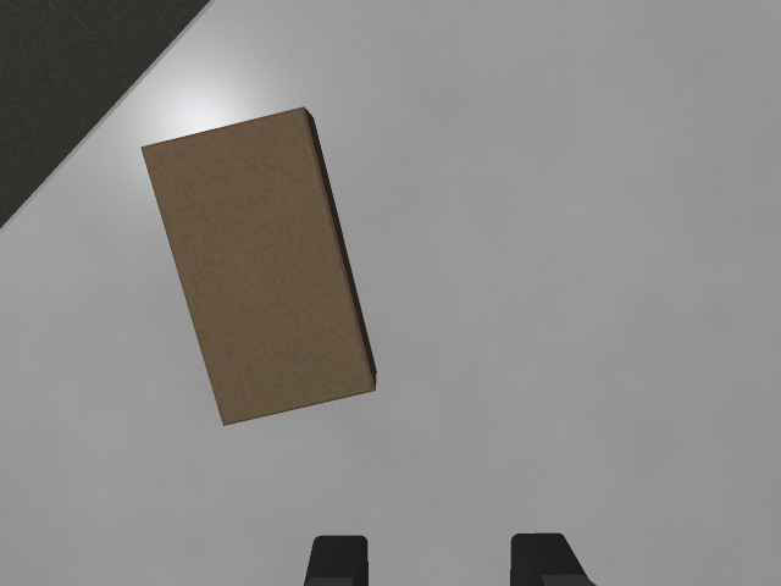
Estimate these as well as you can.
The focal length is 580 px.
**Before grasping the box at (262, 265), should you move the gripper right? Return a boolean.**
False

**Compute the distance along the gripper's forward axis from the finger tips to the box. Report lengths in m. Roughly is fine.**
0.05 m in the pointing direction.

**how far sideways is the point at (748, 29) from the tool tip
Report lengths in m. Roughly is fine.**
Probably 0.09 m right.

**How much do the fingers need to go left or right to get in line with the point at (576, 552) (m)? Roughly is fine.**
Maybe 0.05 m right.

